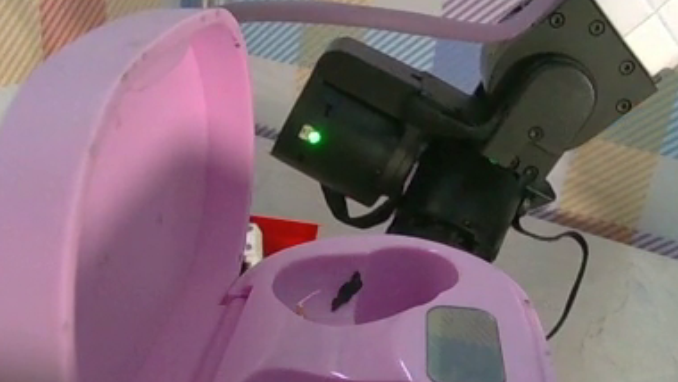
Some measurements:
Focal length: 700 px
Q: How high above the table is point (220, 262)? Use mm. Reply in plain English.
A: Relative to the table, the height of point (220, 262) is 238mm.
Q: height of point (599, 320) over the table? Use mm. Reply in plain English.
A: Point (599, 320) is 0mm above the table.
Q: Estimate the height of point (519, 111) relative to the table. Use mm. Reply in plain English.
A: Point (519, 111) is 208mm above the table.
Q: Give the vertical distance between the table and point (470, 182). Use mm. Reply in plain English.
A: Point (470, 182) is 164mm above the table.
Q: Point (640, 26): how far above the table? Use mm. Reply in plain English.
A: Point (640, 26) is 250mm above the table.
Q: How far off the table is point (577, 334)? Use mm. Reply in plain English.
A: Point (577, 334) is 0mm above the table.
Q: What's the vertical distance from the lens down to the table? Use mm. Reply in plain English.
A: The camera is 287mm above the table.
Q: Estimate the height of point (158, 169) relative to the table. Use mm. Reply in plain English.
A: Measured up from the table, point (158, 169) is at 253mm.
